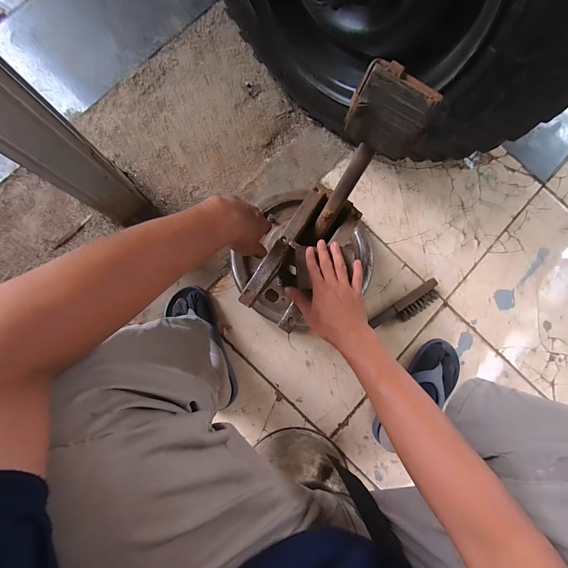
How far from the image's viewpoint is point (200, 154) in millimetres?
662

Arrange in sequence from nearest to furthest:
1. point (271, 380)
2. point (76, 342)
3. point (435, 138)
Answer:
point (76, 342) → point (435, 138) → point (271, 380)

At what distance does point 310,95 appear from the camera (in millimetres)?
599

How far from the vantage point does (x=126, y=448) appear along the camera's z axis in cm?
15.0

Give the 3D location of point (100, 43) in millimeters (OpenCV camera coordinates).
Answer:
(-435, -568, 673)

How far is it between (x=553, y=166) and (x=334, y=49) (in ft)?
2.04

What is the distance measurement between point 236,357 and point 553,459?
493 millimetres

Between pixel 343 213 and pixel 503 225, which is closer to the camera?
pixel 343 213

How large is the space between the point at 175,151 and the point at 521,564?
0.80m

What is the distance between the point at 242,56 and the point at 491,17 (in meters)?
0.57

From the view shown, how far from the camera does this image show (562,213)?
698mm

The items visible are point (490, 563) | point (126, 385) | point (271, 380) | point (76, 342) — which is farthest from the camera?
point (271, 380)

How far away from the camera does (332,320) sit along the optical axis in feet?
1.29

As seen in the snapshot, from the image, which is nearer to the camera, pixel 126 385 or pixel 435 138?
pixel 126 385

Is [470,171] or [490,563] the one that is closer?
[490,563]

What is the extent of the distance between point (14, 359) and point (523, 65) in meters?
0.50

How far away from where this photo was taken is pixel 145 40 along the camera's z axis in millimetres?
688

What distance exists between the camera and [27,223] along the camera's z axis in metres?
0.62

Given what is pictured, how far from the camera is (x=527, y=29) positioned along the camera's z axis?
0.925 feet

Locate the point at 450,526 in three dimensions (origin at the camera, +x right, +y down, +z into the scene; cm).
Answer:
(15.4, 22.3, 26.2)

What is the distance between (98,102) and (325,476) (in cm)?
91.0

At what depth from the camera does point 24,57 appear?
646mm

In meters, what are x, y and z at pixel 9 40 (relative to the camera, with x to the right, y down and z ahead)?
(-0.619, -0.550, 0.641)
